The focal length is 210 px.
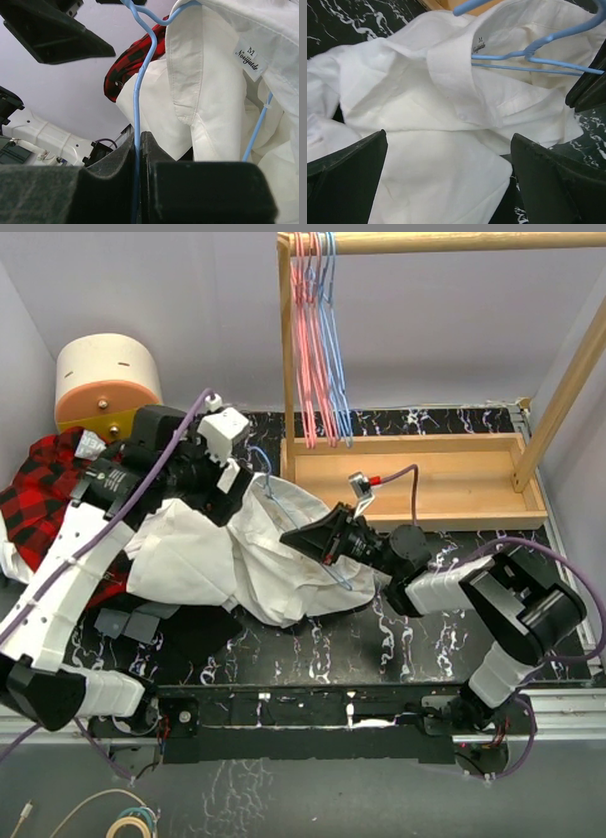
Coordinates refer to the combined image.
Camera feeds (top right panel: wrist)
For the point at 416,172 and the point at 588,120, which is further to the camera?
the point at 588,120

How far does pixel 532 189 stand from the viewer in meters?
0.11

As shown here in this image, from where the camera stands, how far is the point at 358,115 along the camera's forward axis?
0.26 meters

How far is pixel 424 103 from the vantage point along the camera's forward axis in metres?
0.26

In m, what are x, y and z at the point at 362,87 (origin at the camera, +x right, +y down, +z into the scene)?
(-0.110, -0.029, 0.242)

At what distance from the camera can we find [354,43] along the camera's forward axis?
1.417 ft

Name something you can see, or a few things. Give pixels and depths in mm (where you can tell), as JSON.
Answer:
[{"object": "shirt", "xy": [443, 141], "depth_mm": 259}, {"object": "light-blue hanger", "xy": [543, 61]}]

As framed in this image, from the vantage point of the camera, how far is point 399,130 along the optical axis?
26.0 centimetres

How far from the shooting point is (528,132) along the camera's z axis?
32.5cm

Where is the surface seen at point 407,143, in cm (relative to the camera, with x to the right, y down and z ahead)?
(-6.0, 3.9, 25.8)

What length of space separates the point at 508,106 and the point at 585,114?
0.22 m

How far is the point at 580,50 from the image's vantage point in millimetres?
301

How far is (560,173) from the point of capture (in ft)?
0.27

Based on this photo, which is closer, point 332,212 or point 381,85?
point 332,212

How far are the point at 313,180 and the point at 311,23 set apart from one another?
503 mm

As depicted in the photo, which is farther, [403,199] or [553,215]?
[403,199]

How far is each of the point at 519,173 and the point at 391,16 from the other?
41.3 cm

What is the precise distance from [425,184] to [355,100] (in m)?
0.13
